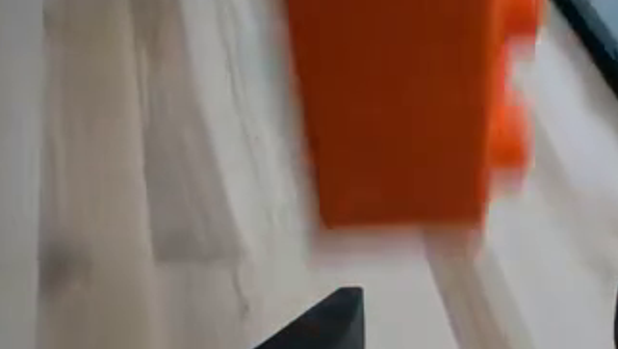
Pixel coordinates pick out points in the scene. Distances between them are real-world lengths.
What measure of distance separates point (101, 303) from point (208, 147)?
4.04 inches

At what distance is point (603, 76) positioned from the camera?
496mm

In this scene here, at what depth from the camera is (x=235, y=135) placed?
35.0cm

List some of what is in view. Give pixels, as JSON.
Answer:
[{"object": "orange block", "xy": [395, 33]}]

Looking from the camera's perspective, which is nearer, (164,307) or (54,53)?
(164,307)

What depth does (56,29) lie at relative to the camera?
1.218 ft

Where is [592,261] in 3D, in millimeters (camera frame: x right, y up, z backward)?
(169, -52, -350)

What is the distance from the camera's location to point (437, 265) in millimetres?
322

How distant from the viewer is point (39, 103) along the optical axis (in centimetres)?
33.3

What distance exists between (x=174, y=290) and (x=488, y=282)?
0.158 m

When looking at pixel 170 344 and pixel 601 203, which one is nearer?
pixel 170 344

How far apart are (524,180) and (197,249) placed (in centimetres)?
20.8

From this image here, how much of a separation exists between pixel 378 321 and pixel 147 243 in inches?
4.32

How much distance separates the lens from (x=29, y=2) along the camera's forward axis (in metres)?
0.380

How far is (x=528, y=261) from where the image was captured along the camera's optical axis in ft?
1.111

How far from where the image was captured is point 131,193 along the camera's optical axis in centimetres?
30.9

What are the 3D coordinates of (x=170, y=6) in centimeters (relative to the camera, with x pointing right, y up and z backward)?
(-8.2, 10.2, -41.0)

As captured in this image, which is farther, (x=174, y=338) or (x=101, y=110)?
(x=101, y=110)
